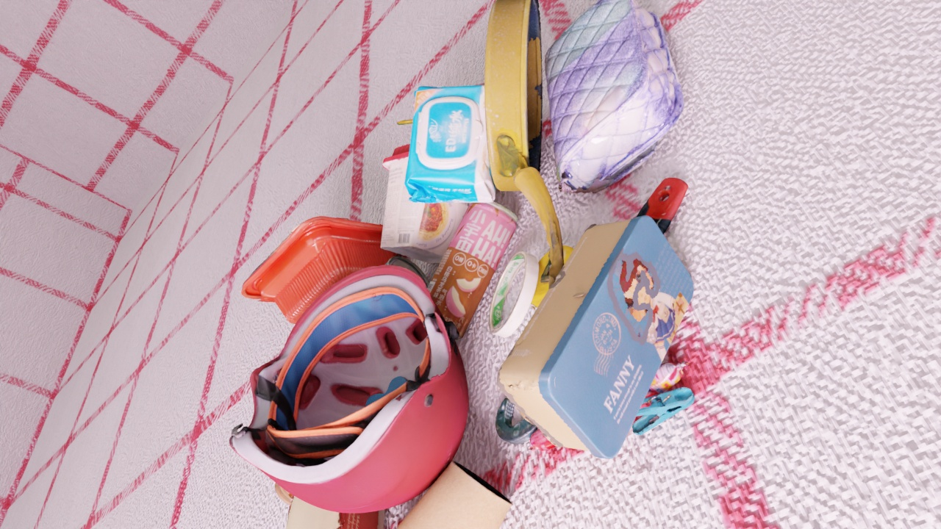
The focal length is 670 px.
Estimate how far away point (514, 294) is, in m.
0.648
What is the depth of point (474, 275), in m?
0.694
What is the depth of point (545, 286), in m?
0.616
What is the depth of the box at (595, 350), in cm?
48.6
